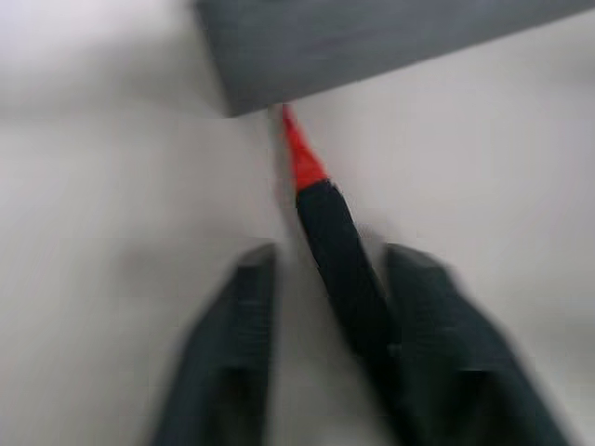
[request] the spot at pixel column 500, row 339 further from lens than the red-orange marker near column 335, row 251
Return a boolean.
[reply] False
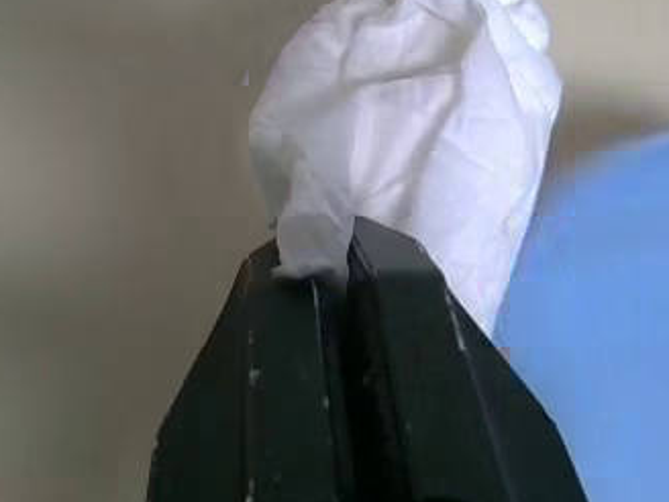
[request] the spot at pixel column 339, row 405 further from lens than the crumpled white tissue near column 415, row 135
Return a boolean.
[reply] False
